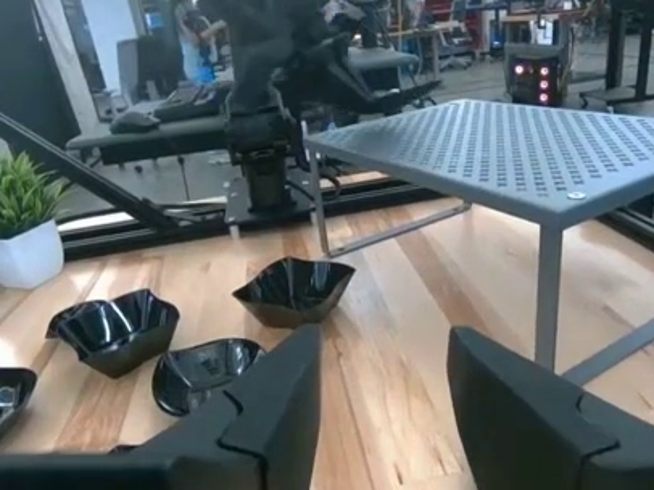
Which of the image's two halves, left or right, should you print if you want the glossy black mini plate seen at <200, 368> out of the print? right
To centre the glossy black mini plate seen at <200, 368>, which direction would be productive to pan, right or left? left
